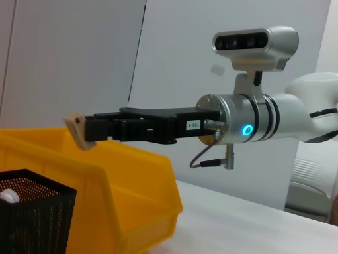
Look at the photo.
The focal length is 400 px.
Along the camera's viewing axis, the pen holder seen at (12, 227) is 12.5 inches out.
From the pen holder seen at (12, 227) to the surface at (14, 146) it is 7.2 inches.
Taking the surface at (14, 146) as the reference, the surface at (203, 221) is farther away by 7.9 inches.
